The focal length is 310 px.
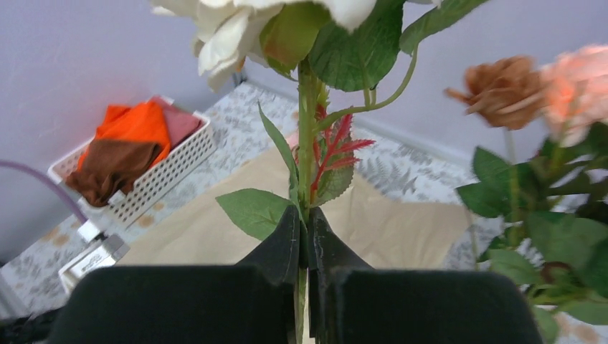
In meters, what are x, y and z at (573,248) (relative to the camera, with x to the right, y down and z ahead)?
(0.160, 0.044, 0.184)

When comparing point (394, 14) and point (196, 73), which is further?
point (196, 73)

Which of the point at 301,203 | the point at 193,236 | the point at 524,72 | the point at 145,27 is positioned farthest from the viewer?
the point at 145,27

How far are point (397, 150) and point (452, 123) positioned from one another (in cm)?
12.6

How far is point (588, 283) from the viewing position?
18.1cm

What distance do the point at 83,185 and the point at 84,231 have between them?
0.337m

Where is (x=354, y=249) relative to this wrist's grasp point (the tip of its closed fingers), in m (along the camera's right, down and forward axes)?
(0.078, 0.102, 0.352)

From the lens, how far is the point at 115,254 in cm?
30.7

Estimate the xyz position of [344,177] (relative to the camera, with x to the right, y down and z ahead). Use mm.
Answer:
(16, 1, 136)

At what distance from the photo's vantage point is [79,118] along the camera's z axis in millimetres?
649

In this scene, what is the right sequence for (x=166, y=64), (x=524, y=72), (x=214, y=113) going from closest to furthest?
(x=524, y=72), (x=166, y=64), (x=214, y=113)

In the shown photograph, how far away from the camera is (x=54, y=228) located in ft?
2.097

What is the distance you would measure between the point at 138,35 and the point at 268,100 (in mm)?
338

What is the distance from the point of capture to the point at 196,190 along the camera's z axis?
67.5 centimetres

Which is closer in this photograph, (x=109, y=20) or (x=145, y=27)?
(x=109, y=20)

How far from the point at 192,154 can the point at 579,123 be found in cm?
66.0

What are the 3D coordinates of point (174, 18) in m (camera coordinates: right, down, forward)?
(-0.314, -0.373, 0.728)

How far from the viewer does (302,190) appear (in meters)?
0.126

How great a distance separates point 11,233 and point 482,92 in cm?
86.5

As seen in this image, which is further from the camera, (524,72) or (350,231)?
(350,231)

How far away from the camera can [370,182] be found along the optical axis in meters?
0.652

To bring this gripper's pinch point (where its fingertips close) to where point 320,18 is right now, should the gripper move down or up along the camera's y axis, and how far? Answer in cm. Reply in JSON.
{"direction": "up", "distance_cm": 6.3}

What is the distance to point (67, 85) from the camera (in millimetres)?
607

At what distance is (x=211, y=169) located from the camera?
2.332 ft

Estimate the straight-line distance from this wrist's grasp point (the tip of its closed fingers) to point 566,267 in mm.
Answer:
174

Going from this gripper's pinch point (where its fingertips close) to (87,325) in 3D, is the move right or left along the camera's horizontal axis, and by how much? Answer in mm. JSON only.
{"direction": "left", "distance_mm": 21}

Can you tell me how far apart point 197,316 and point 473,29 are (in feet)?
1.978
